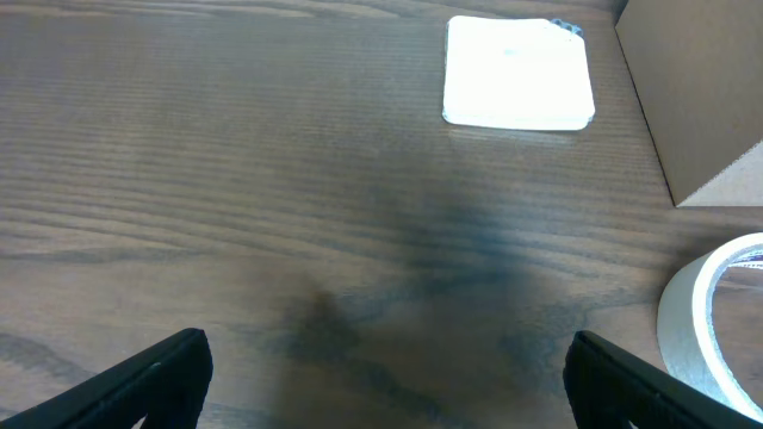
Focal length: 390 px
1. Left or right: which way must the jaws travel to line up with the pale tape roll?
Right.
2. The box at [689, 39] — how far ahead of the fingertips along the approach axis?
0.130 meters.
3. tcp to the pale tape roll along the approach axis, how far
0.036 meters.
4. Would a move to the left bring the gripper in line with the box?
No.
5. Gripper frame: the pale tape roll's up/down offset from the tool axis?
Down by 0.036 meters.
